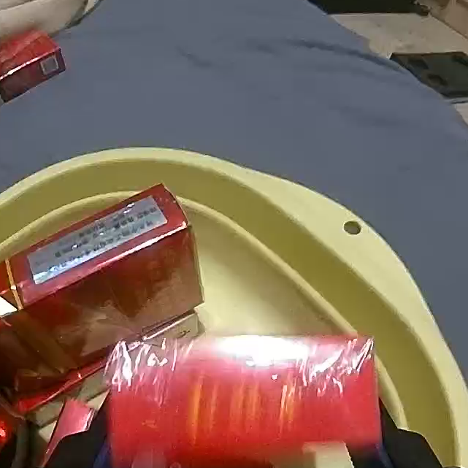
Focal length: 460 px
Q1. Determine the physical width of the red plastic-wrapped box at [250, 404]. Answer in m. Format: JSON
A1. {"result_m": 0.029}

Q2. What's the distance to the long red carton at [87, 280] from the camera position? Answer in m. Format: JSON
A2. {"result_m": 0.134}

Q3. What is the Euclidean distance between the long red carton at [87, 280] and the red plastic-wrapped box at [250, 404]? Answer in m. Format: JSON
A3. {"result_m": 0.069}

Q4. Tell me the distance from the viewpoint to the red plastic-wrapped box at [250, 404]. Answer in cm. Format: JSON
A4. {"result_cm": 9.2}

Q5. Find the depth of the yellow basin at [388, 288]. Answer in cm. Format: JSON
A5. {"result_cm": 17.1}

